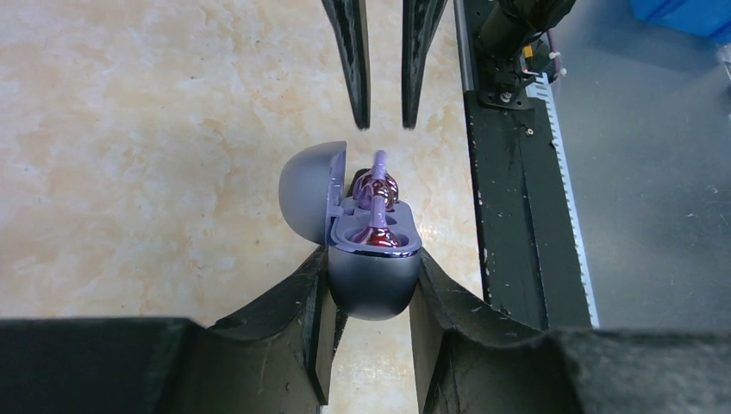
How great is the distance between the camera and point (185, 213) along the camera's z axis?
1.061 feet

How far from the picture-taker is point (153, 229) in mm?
312

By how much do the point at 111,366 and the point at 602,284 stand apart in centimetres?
47.7

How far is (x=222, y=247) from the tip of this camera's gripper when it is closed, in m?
0.216

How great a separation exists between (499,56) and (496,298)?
30.7cm

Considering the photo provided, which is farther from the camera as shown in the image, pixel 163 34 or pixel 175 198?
pixel 163 34

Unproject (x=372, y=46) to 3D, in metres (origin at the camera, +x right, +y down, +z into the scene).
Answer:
(0.002, -0.195, 0.450)

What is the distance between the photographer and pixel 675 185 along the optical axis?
1.640ft

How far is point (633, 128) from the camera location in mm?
520

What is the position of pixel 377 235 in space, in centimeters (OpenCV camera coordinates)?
(0.2, 0.8, 10.3)

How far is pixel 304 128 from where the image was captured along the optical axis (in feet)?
1.263

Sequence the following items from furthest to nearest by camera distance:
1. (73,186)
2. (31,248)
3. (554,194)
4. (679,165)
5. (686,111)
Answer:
(686,111) > (679,165) > (554,194) > (73,186) > (31,248)

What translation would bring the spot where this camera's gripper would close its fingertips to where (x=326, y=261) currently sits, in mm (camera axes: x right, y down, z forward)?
(-15, -2, -29)

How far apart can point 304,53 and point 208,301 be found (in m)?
0.281

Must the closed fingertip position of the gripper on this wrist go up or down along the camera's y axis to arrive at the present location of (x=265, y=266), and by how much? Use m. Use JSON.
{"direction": "down", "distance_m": 0.032}

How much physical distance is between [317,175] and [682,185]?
59.7 centimetres

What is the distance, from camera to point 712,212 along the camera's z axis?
19.71 inches

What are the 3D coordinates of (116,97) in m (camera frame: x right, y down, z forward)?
(-0.237, -0.102, 0.343)

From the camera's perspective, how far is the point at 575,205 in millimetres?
441

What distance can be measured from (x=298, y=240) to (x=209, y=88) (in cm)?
18.0

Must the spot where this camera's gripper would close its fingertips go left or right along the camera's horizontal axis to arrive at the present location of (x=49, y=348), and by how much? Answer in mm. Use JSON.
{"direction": "left", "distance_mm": 29}

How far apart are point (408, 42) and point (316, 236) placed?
0.067m

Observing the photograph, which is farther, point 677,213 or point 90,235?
point 677,213

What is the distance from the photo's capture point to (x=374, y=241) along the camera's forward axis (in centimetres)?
10.2

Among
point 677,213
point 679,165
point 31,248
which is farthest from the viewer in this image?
point 679,165

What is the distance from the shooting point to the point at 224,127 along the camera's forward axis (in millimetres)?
362

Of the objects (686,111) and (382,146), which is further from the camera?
(686,111)
